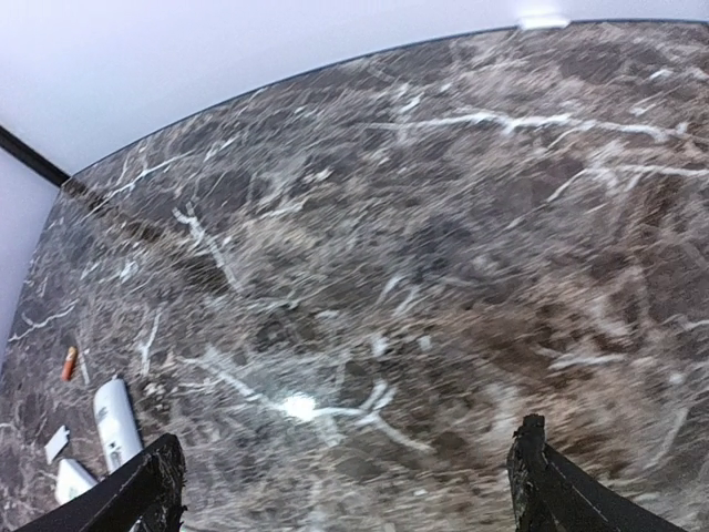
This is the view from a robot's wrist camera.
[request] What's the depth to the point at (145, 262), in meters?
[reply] About 0.392 m from the camera.
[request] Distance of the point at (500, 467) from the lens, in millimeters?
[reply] Approximately 187 mm.
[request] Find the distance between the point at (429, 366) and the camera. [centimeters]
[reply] I'd say 23.1 cm.
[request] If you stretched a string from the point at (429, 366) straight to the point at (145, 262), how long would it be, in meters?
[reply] My estimate is 0.330 m.
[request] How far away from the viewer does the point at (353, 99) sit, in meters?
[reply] 0.364 m, roughly.
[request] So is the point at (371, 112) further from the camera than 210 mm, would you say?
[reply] yes
